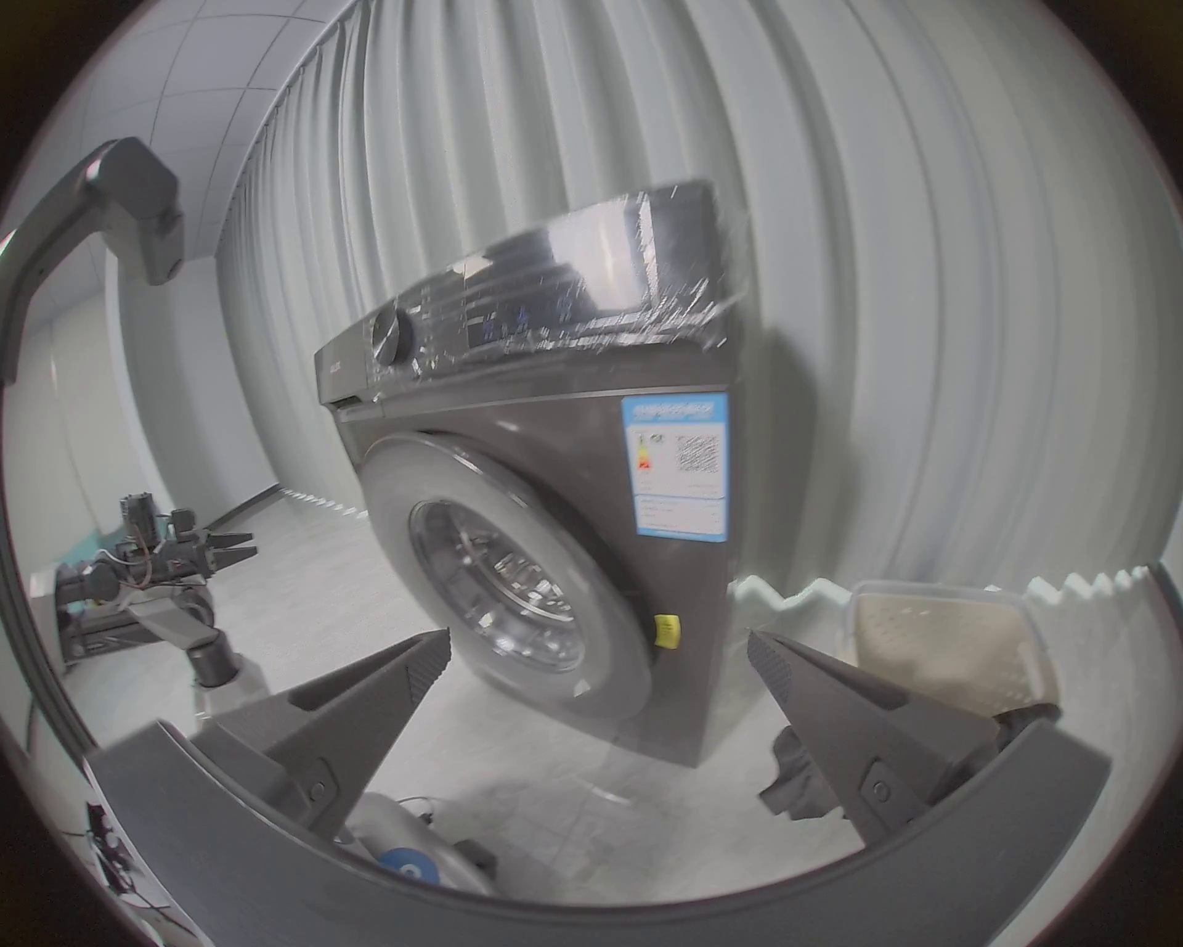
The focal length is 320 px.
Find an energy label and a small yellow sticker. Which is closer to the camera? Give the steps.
Energy label: pixel (675, 435), depth ≈ 20.3 cm
Small yellow sticker: pixel (667, 623), depth ≈ 28.7 cm
Comparison: 20.3 < 28.7
Closer to the camera: energy label
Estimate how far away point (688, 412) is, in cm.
19.3
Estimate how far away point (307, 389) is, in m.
1.44
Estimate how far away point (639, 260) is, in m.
0.16
